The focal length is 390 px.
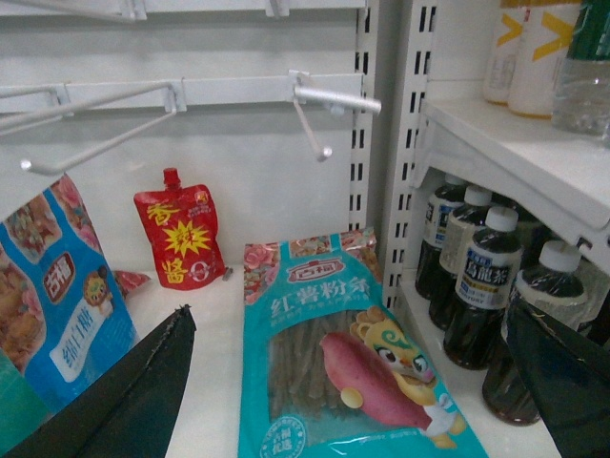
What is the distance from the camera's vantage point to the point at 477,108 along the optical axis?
45.2cm

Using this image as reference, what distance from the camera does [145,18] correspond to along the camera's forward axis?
0.40 meters

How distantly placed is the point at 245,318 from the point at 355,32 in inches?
14.87

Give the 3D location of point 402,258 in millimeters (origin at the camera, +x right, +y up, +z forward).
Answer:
(149, -29, 645)

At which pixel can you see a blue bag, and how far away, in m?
[58, 295], 0.298 m

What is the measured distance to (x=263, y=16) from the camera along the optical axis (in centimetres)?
43.8

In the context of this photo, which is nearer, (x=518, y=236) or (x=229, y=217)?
(x=518, y=236)

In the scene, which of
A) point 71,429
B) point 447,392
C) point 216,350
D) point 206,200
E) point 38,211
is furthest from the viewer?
point 206,200

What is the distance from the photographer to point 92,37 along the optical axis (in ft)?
1.41

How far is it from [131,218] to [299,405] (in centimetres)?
37.1

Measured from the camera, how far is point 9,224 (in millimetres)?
262

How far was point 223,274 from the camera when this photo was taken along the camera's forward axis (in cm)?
58.2

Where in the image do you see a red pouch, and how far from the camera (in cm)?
[181,239], 52.2 cm

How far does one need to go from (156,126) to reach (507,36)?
1.421 ft

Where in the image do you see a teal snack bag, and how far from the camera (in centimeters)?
(348, 373), 36.0 centimeters

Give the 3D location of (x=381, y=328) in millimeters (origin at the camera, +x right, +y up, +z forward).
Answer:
(74, -96, 417)

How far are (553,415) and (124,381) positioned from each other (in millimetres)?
91

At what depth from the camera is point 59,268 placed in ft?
1.01

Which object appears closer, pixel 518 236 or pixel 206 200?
pixel 518 236

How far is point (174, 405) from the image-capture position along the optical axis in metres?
0.09
